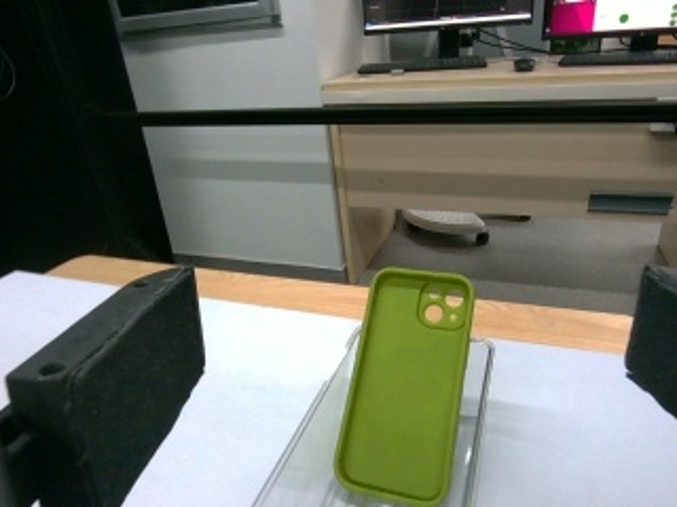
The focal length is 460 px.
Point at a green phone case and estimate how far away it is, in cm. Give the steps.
Location: (400, 415)
Opposite edges: (352, 378), (459, 393)
Apparent size = √((459 - 352)² + (393 - 378)²) = 108 px
True size ≈ 7.4 cm
Depth = focal length · true size / apparent size = 460 · 7.4 / 108 = 31.5 cm
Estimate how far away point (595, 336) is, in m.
0.453
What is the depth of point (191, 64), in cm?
153.2
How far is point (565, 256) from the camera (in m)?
1.876
